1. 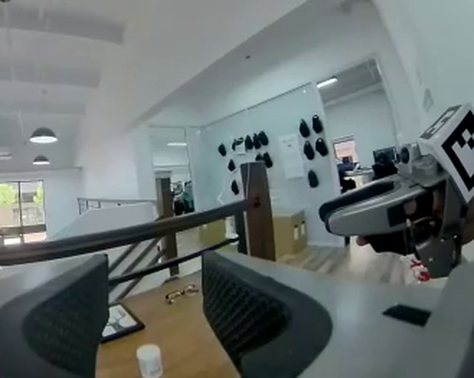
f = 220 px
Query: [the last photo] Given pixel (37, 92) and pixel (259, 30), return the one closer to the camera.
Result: pixel (259, 30)
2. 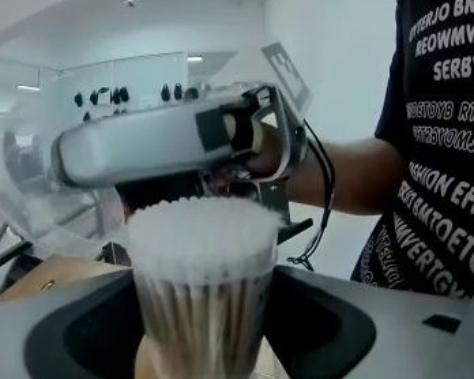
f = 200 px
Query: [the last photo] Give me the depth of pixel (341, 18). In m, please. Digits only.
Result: 0.91
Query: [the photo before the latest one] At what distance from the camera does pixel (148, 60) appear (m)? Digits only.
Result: 2.29
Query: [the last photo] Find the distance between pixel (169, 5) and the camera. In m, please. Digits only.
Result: 2.33
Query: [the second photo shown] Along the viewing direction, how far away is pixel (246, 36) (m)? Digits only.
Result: 2.60
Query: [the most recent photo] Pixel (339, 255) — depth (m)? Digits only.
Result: 1.18
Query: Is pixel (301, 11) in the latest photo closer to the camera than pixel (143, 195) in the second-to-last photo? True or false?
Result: True.
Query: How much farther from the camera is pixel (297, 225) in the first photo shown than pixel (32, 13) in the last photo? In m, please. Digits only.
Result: 2.65
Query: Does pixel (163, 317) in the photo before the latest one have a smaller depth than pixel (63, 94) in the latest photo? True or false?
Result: True.
